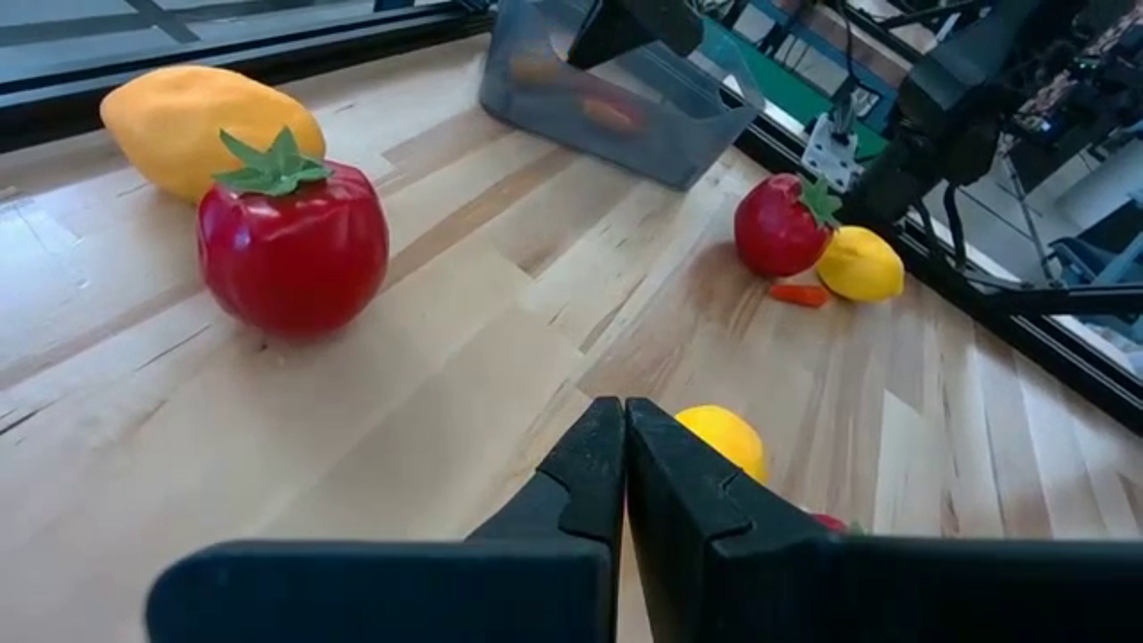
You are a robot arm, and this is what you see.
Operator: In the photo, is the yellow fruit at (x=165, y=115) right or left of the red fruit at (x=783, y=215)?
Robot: left
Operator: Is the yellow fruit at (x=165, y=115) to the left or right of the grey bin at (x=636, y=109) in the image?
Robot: left
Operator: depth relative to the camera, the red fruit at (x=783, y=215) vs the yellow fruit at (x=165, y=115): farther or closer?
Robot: farther
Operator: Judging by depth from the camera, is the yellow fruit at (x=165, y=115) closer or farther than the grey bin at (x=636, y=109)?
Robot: closer
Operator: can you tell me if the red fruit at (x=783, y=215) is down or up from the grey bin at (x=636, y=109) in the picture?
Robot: down
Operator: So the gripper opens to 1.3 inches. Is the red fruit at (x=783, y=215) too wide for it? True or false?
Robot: true
